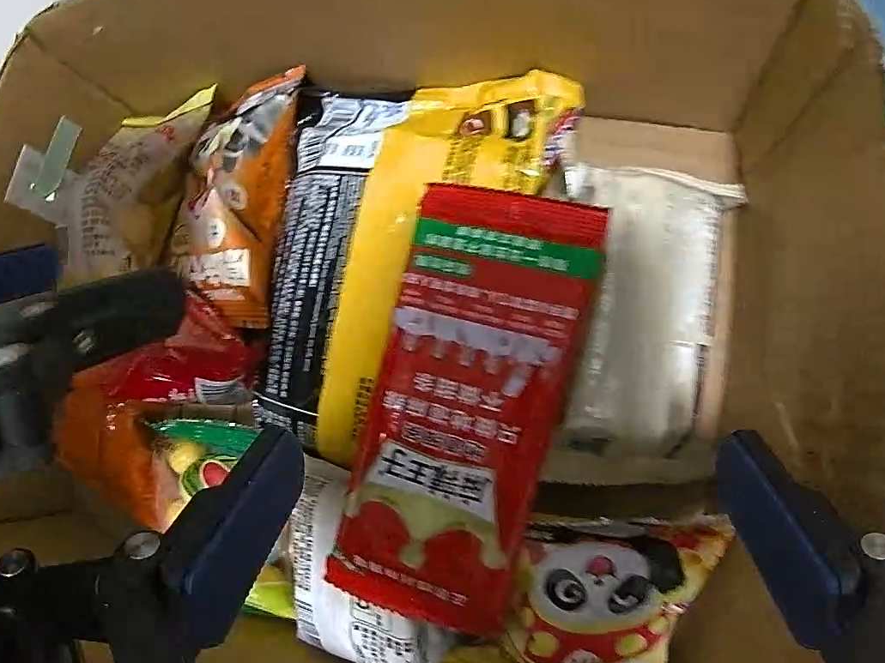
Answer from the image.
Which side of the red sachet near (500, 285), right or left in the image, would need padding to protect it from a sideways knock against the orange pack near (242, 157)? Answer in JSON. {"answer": "left"}
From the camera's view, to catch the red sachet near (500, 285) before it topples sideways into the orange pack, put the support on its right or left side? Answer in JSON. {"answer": "left"}
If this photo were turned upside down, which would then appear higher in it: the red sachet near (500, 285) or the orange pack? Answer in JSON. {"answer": "the red sachet"}
